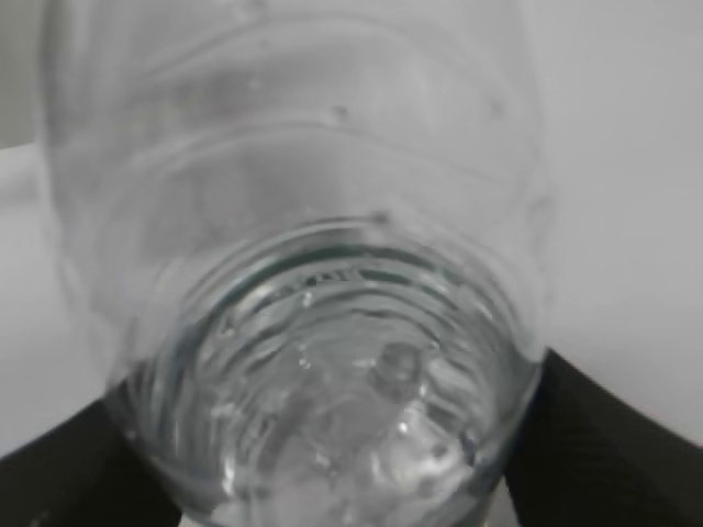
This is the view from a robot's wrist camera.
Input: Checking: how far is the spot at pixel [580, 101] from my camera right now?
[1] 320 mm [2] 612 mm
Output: [1] 320 mm
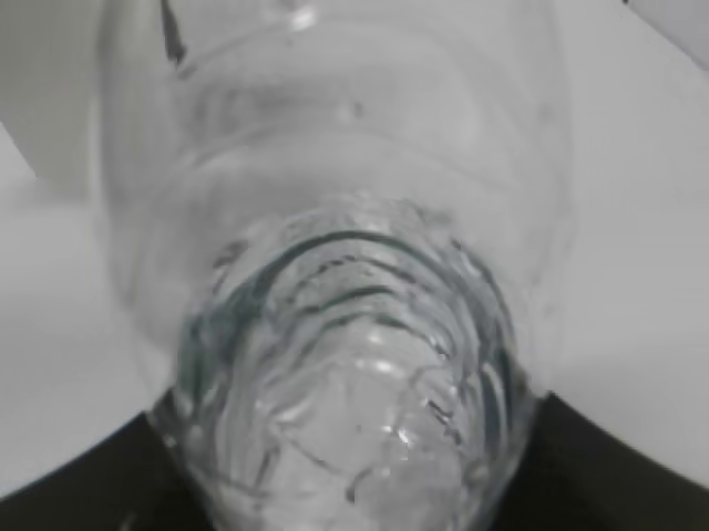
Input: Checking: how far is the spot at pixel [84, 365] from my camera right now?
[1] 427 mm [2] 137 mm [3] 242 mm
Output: [3] 242 mm
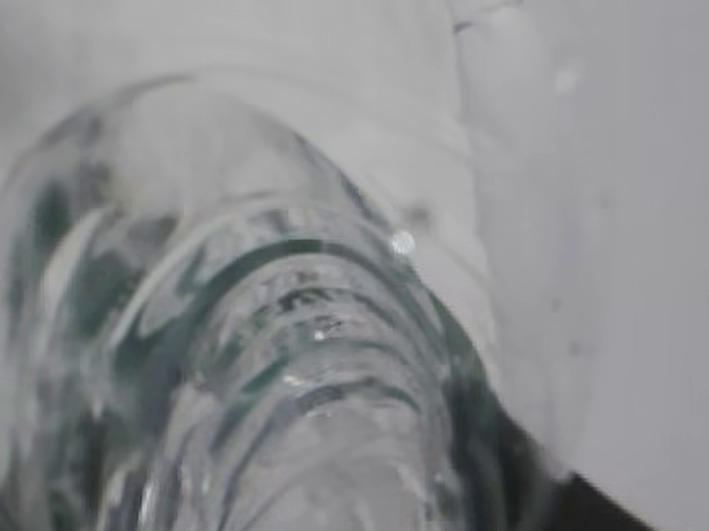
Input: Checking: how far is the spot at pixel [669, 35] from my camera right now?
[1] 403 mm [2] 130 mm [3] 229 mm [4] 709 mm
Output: [1] 403 mm
